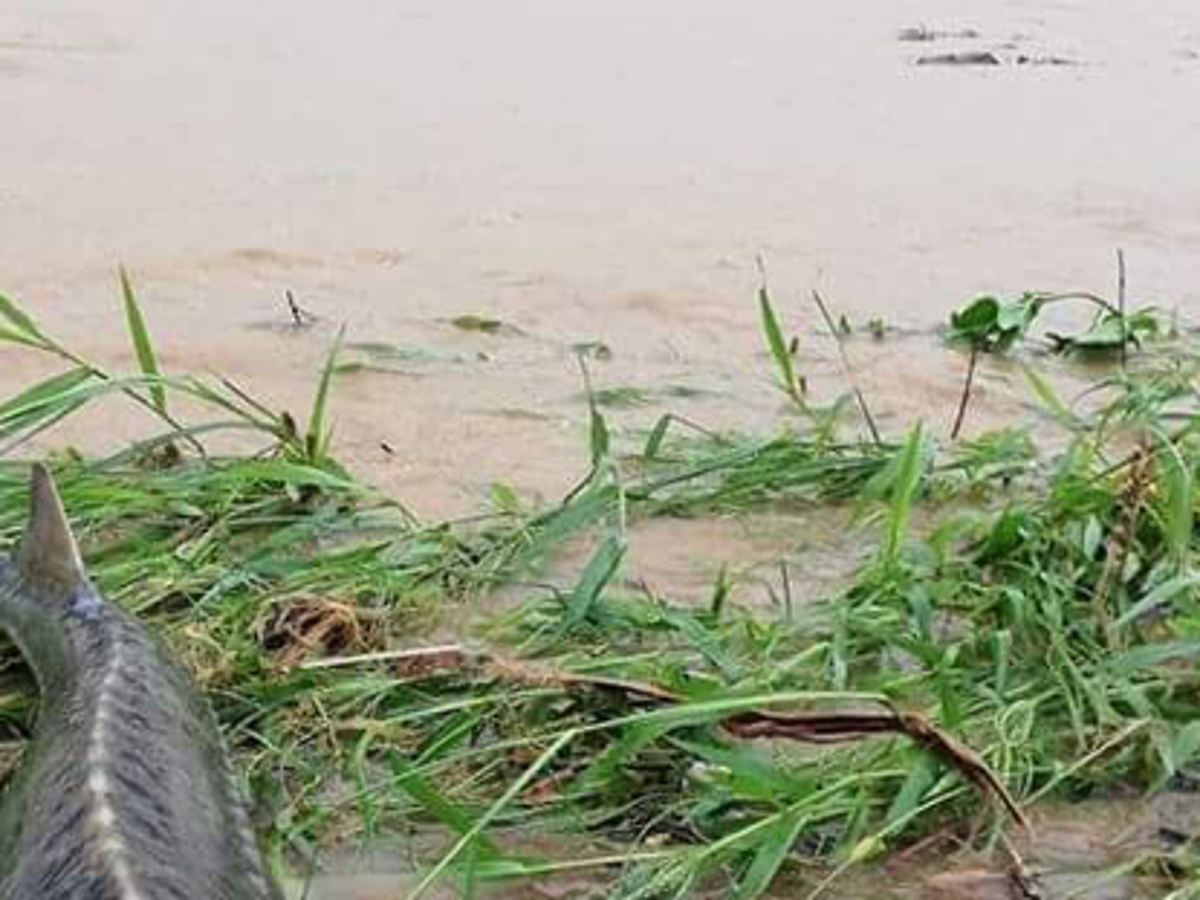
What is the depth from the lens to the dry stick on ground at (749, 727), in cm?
91.8
